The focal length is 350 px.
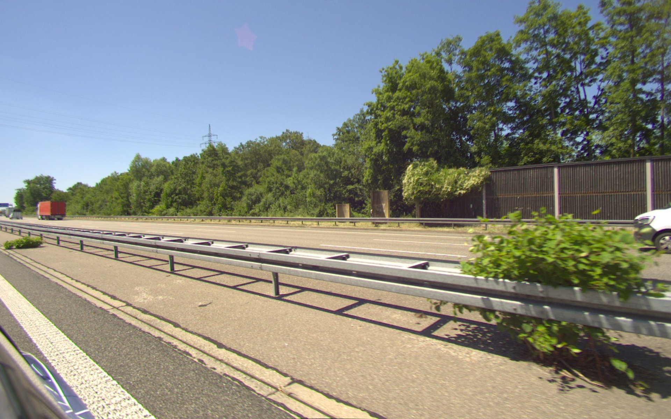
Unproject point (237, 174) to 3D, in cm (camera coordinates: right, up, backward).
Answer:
(-1539, 552, -5765)

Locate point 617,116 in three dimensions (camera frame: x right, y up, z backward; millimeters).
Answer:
(15986, 5010, -19449)

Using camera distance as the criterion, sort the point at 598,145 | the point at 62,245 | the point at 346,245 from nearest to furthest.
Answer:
the point at 346,245 → the point at 62,245 → the point at 598,145

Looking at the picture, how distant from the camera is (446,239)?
56.1ft

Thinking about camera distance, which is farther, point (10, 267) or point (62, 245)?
point (62, 245)

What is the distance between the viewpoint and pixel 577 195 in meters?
19.4

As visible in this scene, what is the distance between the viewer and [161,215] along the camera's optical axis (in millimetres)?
55683

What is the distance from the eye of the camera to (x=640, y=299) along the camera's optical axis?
8.37 ft

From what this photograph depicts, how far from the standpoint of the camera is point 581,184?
19315 millimetres

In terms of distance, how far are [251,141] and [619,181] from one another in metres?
64.7

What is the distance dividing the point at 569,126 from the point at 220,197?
3760cm

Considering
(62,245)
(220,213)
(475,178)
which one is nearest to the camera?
(62,245)

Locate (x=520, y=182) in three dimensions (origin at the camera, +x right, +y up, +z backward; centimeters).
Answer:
(1162, 151, -2127)

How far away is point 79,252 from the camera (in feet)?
43.5

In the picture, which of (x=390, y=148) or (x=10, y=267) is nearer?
(x=10, y=267)

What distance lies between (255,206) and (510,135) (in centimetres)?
2781

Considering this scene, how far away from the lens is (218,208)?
46.2 metres

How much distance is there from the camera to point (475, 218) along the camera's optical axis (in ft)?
76.1

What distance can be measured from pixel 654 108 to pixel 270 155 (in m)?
61.5

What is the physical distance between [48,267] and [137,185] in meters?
58.4

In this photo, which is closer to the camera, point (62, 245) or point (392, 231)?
point (62, 245)

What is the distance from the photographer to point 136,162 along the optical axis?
62.6 meters

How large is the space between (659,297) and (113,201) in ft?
301
